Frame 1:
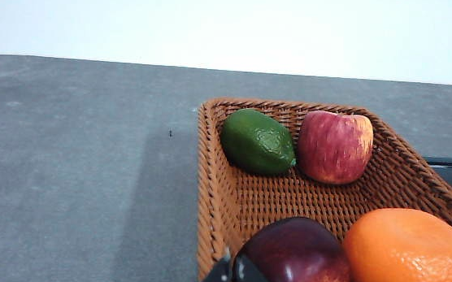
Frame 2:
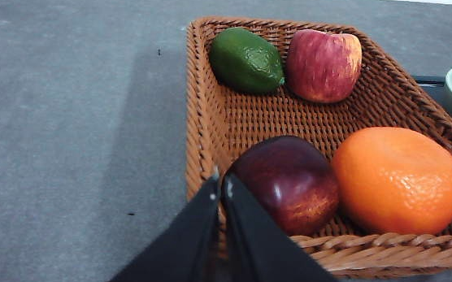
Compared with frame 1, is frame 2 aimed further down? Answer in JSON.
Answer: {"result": "yes"}
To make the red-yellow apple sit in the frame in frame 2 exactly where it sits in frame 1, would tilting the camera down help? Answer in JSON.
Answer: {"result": "no"}
